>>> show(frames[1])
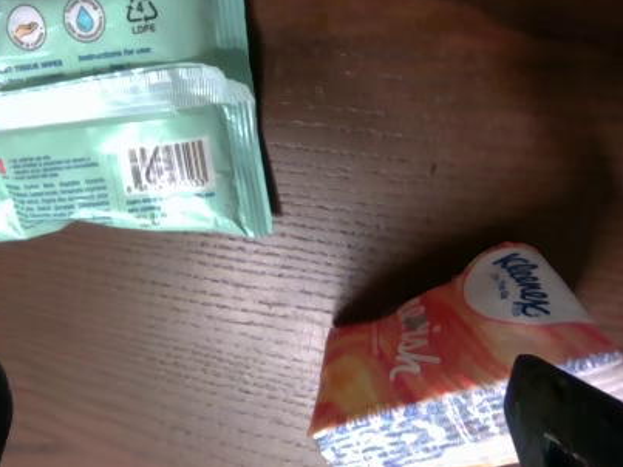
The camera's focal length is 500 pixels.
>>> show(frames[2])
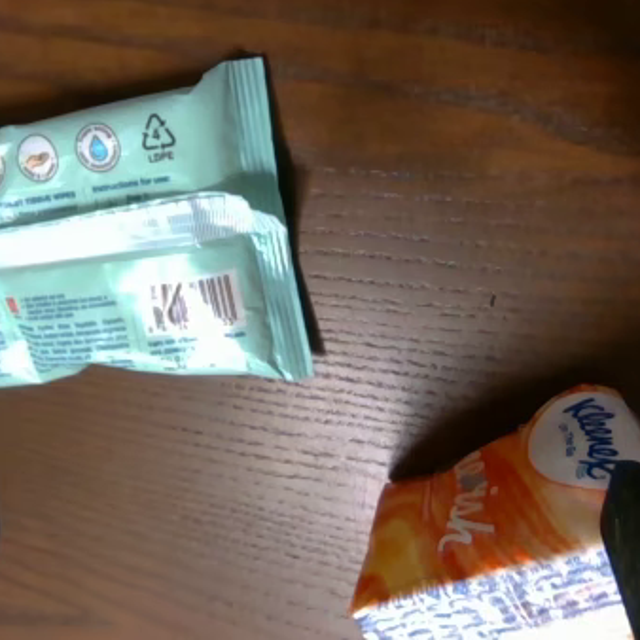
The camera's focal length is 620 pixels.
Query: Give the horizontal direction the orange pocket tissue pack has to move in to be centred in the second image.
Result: Left
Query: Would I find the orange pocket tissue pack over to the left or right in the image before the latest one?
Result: Right
